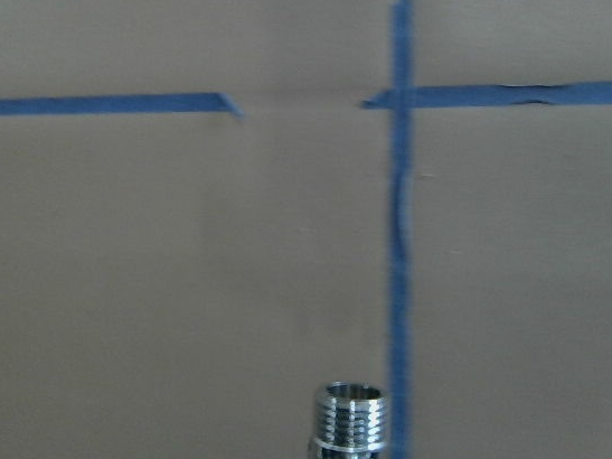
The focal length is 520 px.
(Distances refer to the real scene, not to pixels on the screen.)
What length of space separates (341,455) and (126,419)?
0.17 meters

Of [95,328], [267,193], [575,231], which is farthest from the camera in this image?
[95,328]

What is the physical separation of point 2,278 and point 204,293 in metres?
0.12

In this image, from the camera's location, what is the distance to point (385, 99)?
9.68 inches

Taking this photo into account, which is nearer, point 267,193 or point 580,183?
point 580,183

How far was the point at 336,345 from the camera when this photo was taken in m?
0.25

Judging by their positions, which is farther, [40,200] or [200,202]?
[40,200]

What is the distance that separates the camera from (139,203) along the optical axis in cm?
27.5

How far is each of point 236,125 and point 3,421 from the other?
8.34 inches

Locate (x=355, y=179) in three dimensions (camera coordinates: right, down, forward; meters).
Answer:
(0.024, -0.024, 0.248)

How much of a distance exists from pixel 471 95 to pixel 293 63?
0.286ft

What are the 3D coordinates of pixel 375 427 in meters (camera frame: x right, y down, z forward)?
(0.020, 0.056, 0.149)

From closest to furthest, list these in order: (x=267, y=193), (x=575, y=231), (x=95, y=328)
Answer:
(x=575, y=231), (x=267, y=193), (x=95, y=328)

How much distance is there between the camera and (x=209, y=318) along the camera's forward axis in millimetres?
264

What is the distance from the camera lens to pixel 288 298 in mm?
255

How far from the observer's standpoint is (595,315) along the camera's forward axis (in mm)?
224

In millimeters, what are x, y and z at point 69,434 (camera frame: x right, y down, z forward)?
(-128, 111, 281)

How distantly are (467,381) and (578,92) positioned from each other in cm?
13.7

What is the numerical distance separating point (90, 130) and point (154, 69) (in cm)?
5.0

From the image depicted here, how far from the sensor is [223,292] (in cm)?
26.3

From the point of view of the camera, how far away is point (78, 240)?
0.28 m

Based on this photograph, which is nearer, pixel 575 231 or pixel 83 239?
pixel 575 231

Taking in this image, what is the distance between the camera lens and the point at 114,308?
277mm
